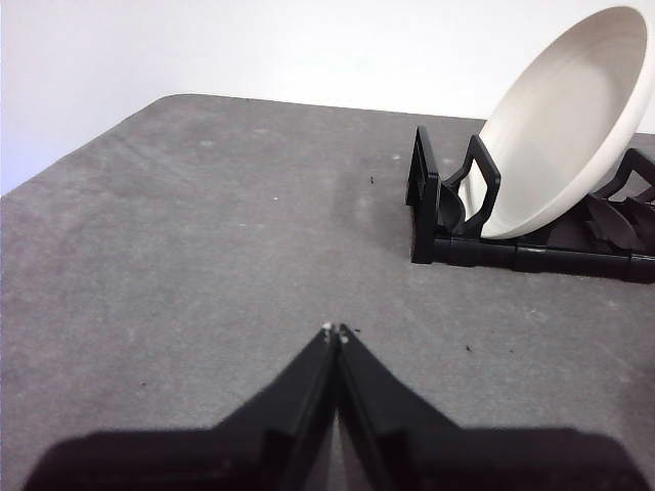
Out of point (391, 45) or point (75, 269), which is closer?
point (75, 269)

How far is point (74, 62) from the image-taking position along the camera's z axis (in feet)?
2.393

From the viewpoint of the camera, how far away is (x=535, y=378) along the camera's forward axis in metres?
0.284

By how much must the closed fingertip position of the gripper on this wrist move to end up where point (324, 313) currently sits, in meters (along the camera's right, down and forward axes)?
(-0.008, 0.018, 0.201)

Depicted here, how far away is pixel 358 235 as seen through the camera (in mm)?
415

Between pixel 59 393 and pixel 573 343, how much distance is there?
12.39 inches

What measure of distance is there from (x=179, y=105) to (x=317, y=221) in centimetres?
38.1

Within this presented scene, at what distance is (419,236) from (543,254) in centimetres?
10.1

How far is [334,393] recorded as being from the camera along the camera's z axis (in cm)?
11.6

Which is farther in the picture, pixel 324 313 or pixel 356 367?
pixel 324 313

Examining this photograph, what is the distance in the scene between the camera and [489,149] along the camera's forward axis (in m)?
0.464

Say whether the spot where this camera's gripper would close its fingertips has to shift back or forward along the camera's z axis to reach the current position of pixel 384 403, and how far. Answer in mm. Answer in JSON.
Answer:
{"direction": "back", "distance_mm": 37}

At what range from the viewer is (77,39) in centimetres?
71.1

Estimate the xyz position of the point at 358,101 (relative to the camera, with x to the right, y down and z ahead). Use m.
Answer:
(0.037, -0.228, 0.735)

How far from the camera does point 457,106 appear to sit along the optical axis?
2.401ft

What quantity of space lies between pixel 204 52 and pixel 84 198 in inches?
14.77

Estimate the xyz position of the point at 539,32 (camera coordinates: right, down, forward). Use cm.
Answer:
(29.4, -30.8, 67.1)

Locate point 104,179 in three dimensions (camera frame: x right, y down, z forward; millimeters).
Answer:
(-231, -67, 469)

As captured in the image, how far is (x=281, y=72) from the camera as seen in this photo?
2.357 ft

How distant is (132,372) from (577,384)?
0.264 m

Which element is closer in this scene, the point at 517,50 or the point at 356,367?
the point at 356,367

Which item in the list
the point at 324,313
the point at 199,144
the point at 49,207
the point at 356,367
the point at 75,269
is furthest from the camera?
the point at 199,144

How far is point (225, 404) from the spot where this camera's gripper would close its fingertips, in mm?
158

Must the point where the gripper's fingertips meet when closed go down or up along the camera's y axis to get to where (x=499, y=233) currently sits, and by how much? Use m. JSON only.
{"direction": "up", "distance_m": 0.039}

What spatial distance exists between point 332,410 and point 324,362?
0.018m

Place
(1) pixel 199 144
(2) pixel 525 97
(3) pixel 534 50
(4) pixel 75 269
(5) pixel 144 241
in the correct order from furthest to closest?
1. (3) pixel 534 50
2. (1) pixel 199 144
3. (2) pixel 525 97
4. (5) pixel 144 241
5. (4) pixel 75 269

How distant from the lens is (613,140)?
295 mm
